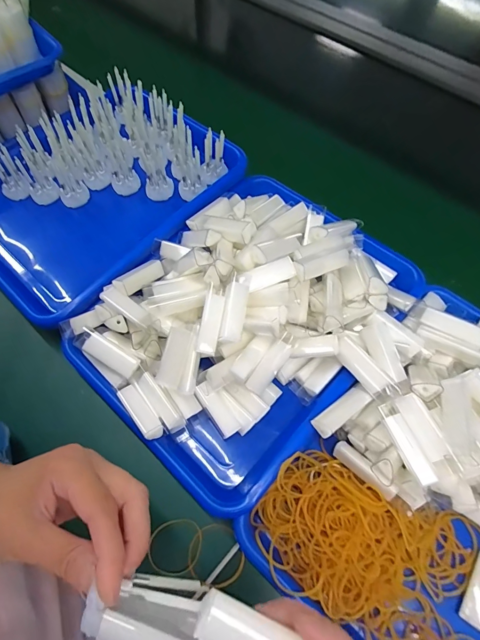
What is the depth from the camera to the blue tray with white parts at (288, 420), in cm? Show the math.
Edges: (164, 467), (399, 253)
True size parallel to the image plane: about 31.9 cm
Apparent size = sqrt((399 - 164)^2 + (467 - 253)^2) = 318 px
Focal length: about 350 px
Distance = focal length * true size / apparent size = 350 * 31.9 / 318 = 35.1 cm
